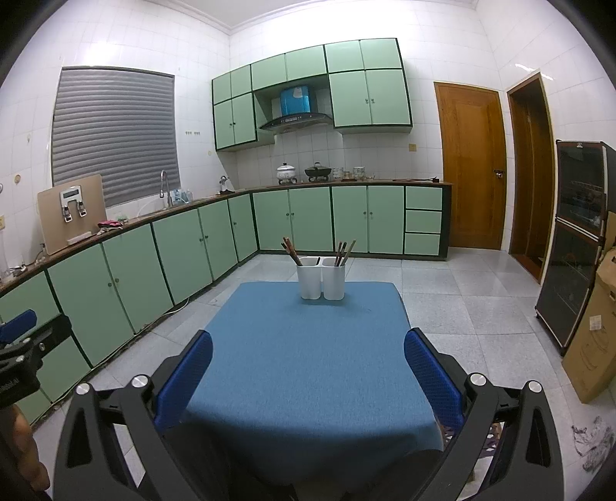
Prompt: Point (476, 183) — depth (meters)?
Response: About 2.18m from the camera.

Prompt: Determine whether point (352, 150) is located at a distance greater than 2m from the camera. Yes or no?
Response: Yes.

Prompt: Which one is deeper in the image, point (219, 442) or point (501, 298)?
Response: Point (501, 298), by depth.

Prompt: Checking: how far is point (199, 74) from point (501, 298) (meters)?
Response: The distance is about 4.03m.

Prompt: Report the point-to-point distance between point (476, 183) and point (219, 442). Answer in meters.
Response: Looks like 3.14m.

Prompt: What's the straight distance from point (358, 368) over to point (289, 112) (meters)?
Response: I'd say 2.73m.

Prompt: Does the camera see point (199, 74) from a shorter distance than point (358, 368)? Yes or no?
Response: No.

